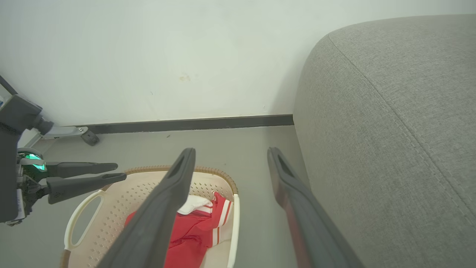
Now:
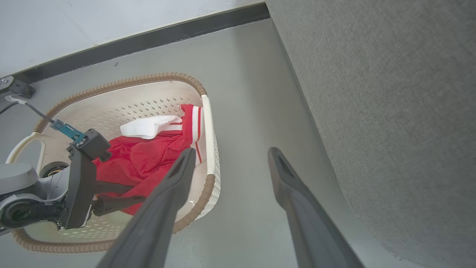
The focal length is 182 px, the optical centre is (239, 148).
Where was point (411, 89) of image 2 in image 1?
[381, 254]
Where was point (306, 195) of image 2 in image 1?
on the gripper
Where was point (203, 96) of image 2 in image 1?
[235, 195]
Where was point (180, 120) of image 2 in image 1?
[211, 204]
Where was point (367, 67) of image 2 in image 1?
[357, 222]
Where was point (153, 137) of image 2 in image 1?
[187, 213]
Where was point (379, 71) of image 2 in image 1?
[363, 229]
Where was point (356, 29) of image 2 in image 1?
[351, 192]
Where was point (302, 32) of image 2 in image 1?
[317, 164]
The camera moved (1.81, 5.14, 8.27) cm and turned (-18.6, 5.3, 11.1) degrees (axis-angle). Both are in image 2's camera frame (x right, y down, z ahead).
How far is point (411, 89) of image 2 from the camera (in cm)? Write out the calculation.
In image 1: (381, 254)
Lens distortion: too large to triangulate
Estimated depth ≈ 10.8 cm
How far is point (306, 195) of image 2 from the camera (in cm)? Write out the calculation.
In image 1: it moves with the camera, so can't triangulate
Estimated depth ≈ 7.6 cm
